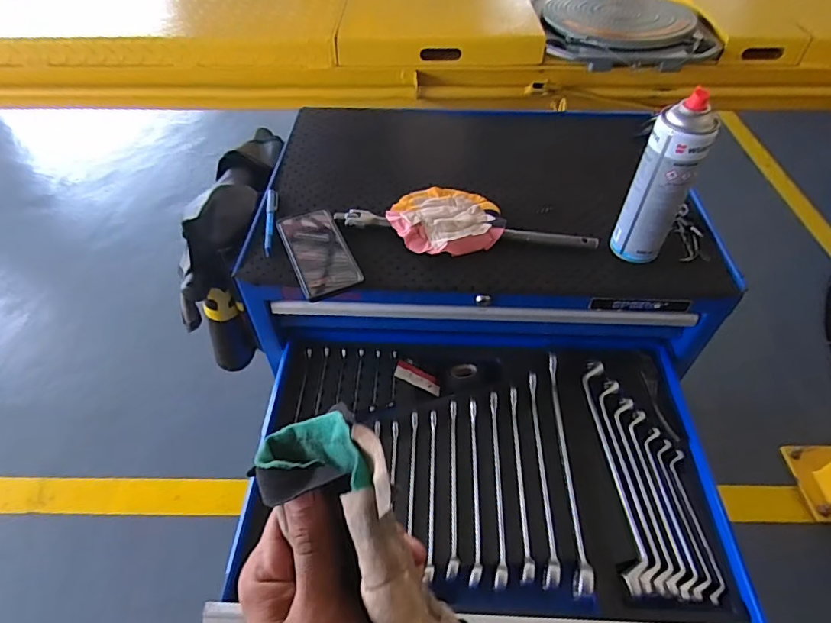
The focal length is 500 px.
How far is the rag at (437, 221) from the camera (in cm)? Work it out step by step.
Edge pixels: (385, 217), (504, 221)
Actual size across the line of sight ~ 17.0 cm
Apparent size = sqrt((504 - 385)**2 + (221 - 217)**2) = 119 px
Depth = focal length * actual size / apparent size = 500 * 17.0 / 119 = 71.4 cm
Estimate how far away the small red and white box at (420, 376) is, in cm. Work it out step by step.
Edge pixels: (395, 367), (440, 388)
Actual size across the line of sight ~ 7.3 cm
Apparent size = sqrt((440 - 395)**2 + (388 - 367)**2) = 50 px
Depth = focal length * actual size / apparent size = 500 * 7.3 / 50 = 73.0 cm
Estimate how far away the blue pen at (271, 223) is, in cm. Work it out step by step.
Edge pixels: (272, 189), (269, 256)
Actual size across the line of sight ~ 9.7 cm
Apparent size = sqrt((272 - 269)**2 + (256 - 189)**2) = 67 px
Depth = focal length * actual size / apparent size = 500 * 9.7 / 67 = 72.4 cm
